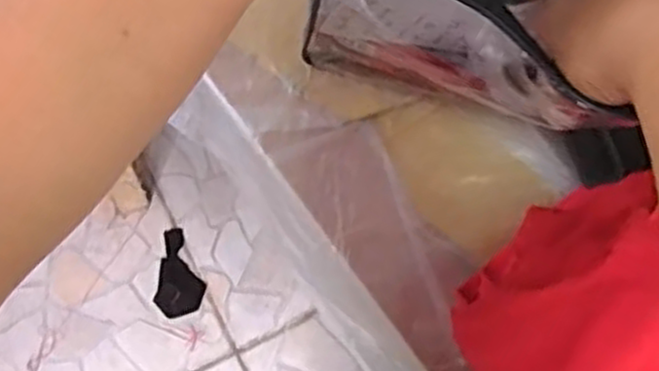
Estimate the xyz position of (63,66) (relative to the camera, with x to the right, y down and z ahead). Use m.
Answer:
(-0.079, -0.035, 0.224)

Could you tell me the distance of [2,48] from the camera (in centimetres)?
21.8

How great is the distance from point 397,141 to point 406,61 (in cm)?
4.6

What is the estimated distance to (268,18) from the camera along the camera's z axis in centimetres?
44.6

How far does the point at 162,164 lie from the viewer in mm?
1049

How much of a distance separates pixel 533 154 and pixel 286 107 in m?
0.135

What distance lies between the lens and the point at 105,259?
40.12 inches

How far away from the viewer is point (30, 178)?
23.6 centimetres

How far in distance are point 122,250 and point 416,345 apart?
704 millimetres

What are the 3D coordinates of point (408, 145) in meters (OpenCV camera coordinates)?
(0.041, -0.022, 0.428)

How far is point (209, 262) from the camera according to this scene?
1.041 metres

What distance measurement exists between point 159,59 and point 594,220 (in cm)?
20.1

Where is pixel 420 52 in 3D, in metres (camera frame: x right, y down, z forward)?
(0.044, -0.068, 0.400)

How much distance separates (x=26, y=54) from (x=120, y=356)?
84.2cm

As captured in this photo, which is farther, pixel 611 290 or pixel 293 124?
pixel 293 124

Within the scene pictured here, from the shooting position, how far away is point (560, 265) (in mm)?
337

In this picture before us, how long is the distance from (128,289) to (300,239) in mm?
661

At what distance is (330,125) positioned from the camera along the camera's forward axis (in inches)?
16.74

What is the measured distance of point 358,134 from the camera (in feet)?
1.395
